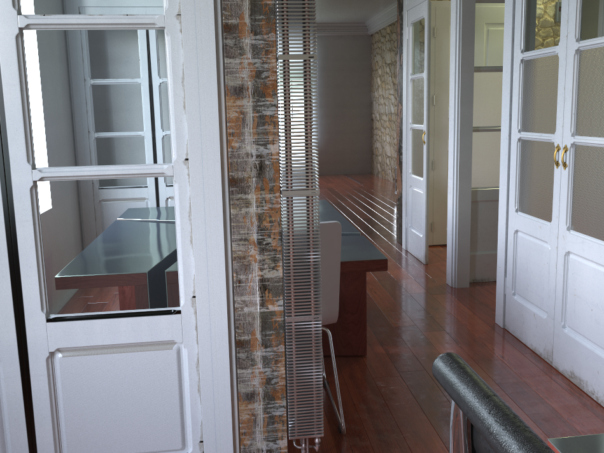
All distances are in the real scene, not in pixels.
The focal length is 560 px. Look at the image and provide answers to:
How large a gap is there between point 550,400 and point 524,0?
6.70ft

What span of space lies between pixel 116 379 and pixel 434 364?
1.34 m

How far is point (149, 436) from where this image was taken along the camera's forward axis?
1.85m

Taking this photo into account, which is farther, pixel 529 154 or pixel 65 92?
pixel 529 154

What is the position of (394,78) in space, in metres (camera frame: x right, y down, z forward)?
(1.60, -2.55, 9.58)

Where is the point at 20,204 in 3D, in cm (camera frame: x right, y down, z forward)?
(-82, -6, 164)

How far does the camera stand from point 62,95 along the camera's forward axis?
161cm

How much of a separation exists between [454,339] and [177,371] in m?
1.97

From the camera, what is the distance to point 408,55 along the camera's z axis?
495cm

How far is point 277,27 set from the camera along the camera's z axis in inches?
63.6

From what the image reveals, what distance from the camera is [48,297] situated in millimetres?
1722

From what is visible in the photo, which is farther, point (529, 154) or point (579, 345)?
point (529, 154)

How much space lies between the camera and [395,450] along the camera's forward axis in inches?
89.4

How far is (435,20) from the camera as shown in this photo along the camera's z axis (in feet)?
16.5

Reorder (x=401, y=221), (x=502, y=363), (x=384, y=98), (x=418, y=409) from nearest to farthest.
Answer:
(x=418, y=409) → (x=502, y=363) → (x=401, y=221) → (x=384, y=98)

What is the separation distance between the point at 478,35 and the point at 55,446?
3611 millimetres

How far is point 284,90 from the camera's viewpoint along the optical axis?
5.41 feet

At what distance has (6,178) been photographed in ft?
5.33

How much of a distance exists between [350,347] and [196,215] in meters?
1.67

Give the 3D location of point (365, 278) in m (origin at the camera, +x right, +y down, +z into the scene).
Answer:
(0.34, 0.28, 3.02)

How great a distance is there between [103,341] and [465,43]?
10.4ft

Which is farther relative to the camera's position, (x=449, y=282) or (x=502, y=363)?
(x=449, y=282)

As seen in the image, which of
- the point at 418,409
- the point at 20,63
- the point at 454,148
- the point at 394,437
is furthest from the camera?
the point at 454,148
